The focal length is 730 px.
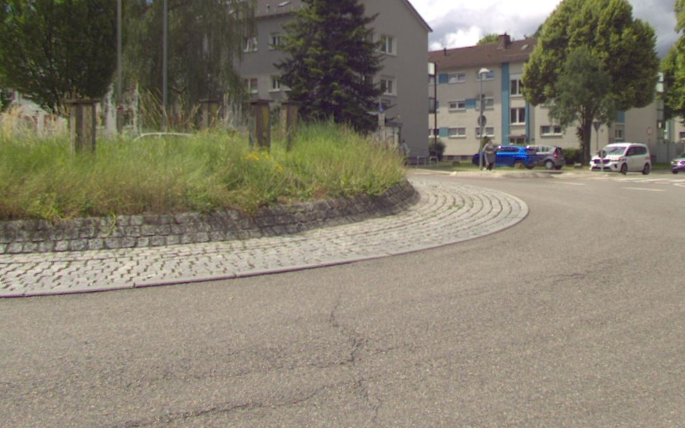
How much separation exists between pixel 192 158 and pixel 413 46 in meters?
43.1

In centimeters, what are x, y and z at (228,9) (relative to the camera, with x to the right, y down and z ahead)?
(-616, -1072, 3898)

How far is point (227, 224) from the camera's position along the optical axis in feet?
32.6

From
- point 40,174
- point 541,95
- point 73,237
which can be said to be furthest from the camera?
point 541,95

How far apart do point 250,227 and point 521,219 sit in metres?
4.99

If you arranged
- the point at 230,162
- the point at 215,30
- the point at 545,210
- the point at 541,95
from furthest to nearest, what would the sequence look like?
the point at 541,95, the point at 215,30, the point at 545,210, the point at 230,162

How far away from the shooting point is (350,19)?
133 ft

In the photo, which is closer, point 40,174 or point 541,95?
point 40,174

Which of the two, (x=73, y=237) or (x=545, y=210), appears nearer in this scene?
(x=73, y=237)

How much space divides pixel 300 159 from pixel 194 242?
3.96 metres

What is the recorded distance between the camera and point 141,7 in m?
39.6

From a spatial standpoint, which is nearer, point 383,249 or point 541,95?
point 383,249

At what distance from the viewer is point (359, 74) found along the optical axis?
39.7 m

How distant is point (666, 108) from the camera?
74.9 metres

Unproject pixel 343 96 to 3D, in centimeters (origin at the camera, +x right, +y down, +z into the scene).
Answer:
(8, -716, 4571)

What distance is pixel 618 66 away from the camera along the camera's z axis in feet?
173

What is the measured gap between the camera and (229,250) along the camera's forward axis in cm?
963

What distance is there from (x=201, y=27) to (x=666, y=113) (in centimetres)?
5519

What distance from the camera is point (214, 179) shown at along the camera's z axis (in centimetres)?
1088

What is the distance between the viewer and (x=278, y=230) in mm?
10230

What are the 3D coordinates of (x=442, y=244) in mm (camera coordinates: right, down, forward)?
(1384, 394, 10251)

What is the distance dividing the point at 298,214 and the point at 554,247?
360 cm

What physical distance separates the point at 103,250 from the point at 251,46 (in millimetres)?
32171
